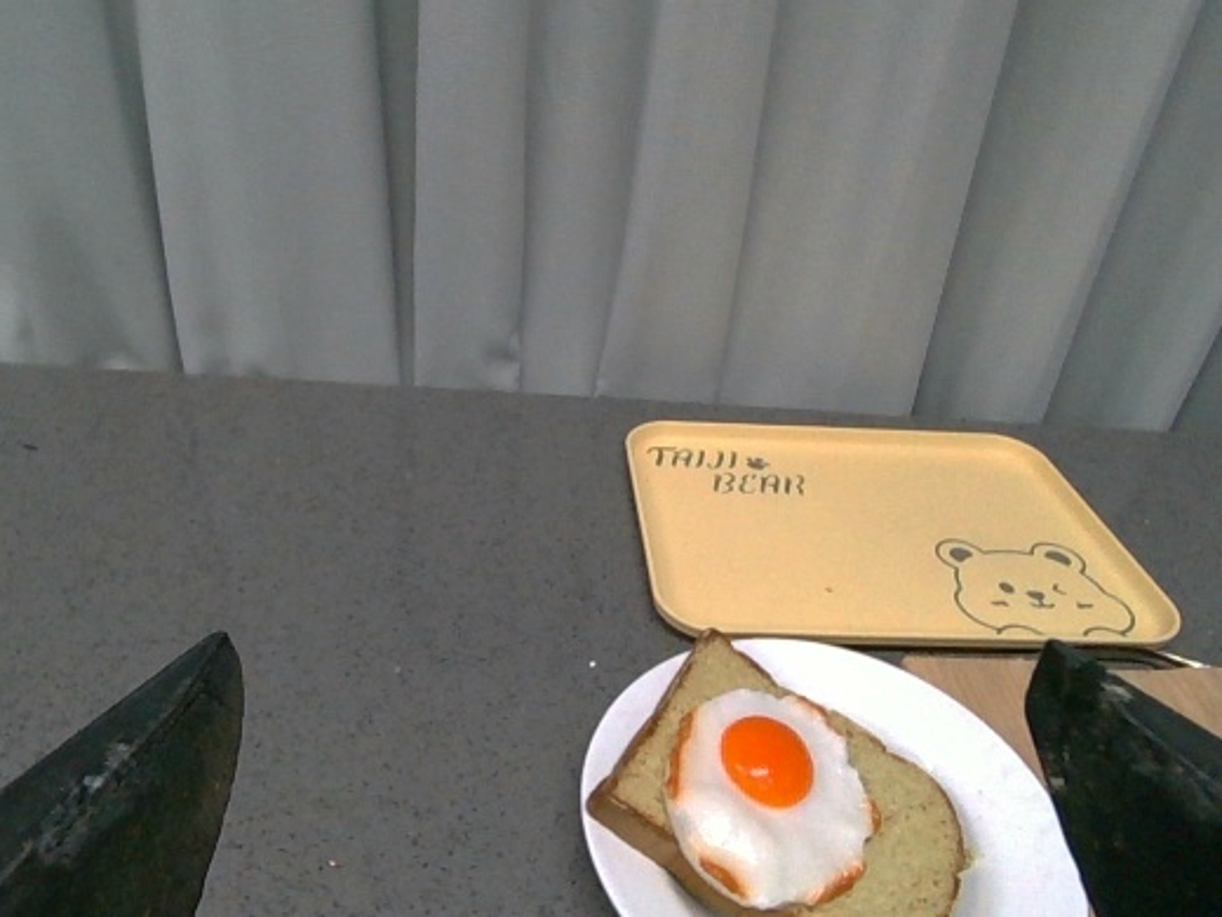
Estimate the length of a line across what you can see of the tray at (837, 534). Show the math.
Physical size: about 31.4 cm
Edge pixels: (641, 527), (1123, 546)
Apparent size = sqrt((1123 - 641)^2 + (546 - 527)^2) = 482 px
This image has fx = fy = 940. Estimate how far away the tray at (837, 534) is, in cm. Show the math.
Distance = focal length * physical size / apparent size = 940 * 31.4 / 482 = 61.2 cm
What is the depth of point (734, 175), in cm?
63.9
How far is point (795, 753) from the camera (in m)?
0.370
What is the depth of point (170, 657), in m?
0.485
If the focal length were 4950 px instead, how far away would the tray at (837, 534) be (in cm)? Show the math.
Distance = focal length * physical size / apparent size = 4950 * 31.4 / 482 = 322.5 cm
